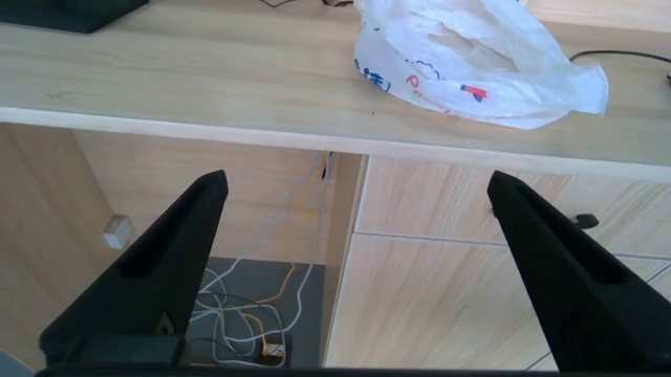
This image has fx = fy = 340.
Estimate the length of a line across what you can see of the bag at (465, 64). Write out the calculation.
True span: about 22.2 cm
Edge pixels: (356, 64), (572, 64)
Span in pixels = 572 - 356 = 216 px
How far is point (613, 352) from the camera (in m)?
0.071
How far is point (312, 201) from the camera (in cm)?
103.9
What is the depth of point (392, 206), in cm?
40.6
